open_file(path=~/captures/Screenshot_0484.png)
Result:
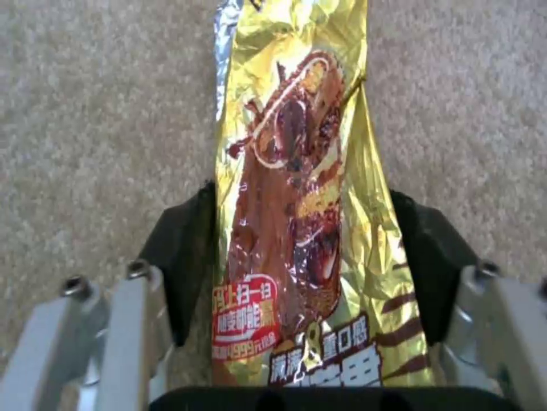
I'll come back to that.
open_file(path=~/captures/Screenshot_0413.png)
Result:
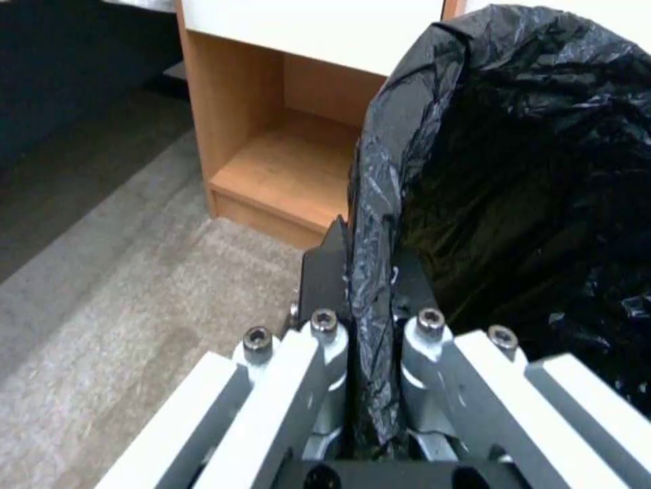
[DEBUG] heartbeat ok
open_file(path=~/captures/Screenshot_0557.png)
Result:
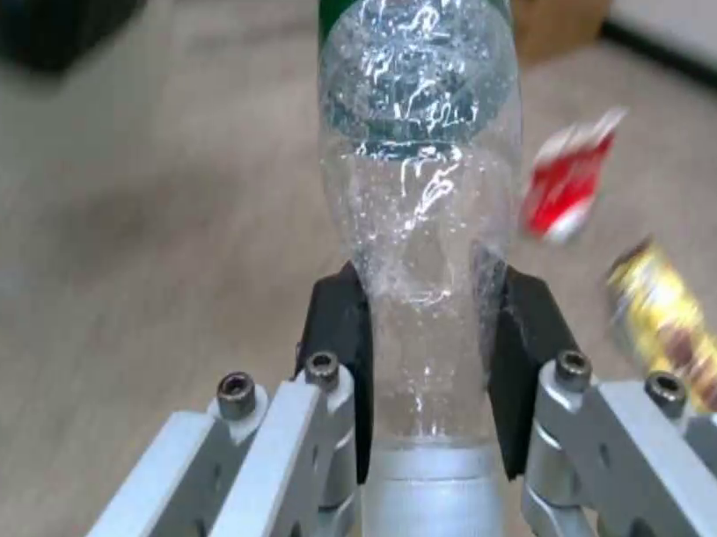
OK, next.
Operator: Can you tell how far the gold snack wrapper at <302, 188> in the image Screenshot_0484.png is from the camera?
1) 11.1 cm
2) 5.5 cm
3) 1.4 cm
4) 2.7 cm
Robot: 1
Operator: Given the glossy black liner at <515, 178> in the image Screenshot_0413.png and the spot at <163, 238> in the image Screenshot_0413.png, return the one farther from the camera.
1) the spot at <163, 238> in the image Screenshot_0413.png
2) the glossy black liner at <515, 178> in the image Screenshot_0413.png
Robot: 1
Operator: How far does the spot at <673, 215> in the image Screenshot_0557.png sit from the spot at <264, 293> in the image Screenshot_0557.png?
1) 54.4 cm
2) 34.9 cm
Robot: 1
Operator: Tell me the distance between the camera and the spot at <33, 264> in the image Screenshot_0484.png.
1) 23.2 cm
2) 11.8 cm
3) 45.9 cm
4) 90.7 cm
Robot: 2
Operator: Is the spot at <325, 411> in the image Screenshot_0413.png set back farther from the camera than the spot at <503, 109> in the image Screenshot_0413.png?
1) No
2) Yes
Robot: 1
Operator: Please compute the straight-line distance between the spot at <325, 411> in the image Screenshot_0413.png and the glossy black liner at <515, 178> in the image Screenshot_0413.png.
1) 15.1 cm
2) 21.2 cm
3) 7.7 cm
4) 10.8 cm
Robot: 1
